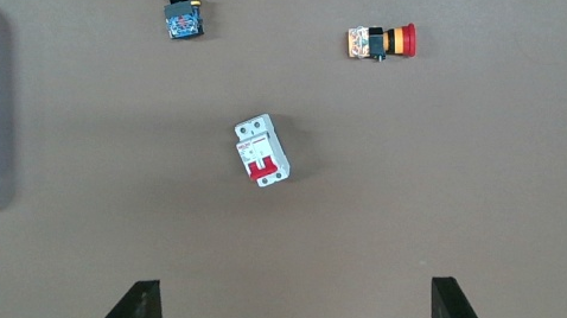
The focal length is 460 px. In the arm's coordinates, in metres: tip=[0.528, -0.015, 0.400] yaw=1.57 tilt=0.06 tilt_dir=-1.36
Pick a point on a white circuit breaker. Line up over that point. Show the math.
White circuit breaker: at (265, 159)
Going straight down, the gripper lands at: (333, 125)
Gap right in the image ≈ -0.073 m
Gap up in the image ≈ -0.027 m
Image right, in the arm's axes = (cos(yaw), sin(yaw)) = (cos(1.57), sin(1.57)) = (0.001, 1.000)
Image up, in the arm's axes = (-sin(yaw), cos(yaw)) = (-1.000, 0.001)
Move = gap right × image right + gap up × image up = -0.073 × (0.001, 1.000) + (-0.027) × (-1.000, 0.001) = (0.027, -0.073) m
New position = tip + move = (0.528, -0.015) + (0.027, -0.073) = (0.555, -0.088) m
Distance to move = √(0.027² + (-0.073)²) = 0.078 m
Lined up before the move (within 0.02 m)? 0.078 ≥ 0.02, so no
